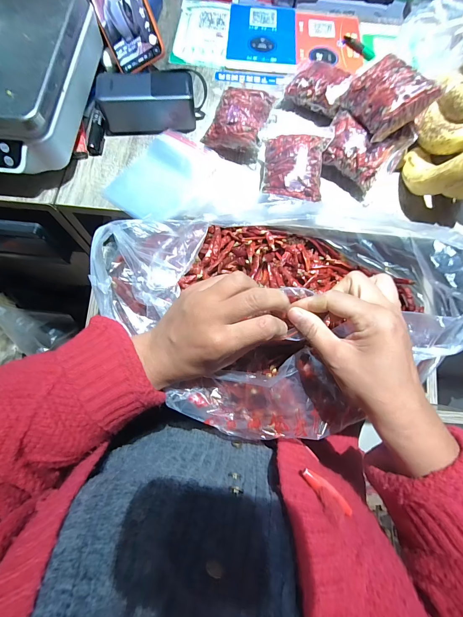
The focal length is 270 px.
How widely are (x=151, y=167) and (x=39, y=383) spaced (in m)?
0.308

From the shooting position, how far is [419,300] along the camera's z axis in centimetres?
34.9

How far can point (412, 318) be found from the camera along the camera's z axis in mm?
269

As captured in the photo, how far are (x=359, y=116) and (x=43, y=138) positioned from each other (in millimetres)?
385

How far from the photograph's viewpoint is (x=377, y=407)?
0.212 metres

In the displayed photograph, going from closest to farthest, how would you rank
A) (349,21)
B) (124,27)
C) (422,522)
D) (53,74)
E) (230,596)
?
1. (230,596)
2. (422,522)
3. (53,74)
4. (124,27)
5. (349,21)

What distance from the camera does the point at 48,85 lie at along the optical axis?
0.307 metres

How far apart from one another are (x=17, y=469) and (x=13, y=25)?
48.3cm

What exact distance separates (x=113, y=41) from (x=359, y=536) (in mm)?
664

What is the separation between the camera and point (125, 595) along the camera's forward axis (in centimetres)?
14.5

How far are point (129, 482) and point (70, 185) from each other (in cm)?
37.2

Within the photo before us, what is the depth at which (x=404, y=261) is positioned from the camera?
0.347m

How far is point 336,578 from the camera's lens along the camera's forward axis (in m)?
0.171

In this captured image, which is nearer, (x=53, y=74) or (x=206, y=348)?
(x=206, y=348)

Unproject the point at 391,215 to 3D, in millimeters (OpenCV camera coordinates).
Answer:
(220, -128, 375)

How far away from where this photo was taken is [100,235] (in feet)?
0.874

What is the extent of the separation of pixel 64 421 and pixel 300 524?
20.5 cm

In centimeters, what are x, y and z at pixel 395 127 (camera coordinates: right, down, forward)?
(19.9, -22.0, 33.1)

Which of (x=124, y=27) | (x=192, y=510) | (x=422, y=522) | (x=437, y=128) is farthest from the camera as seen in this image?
(x=124, y=27)

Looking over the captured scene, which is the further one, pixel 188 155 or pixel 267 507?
pixel 188 155

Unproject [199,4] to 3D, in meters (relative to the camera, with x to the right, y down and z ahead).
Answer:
(-0.058, -0.551, 0.495)

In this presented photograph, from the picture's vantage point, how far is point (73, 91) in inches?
13.71

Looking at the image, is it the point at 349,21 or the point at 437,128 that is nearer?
the point at 437,128
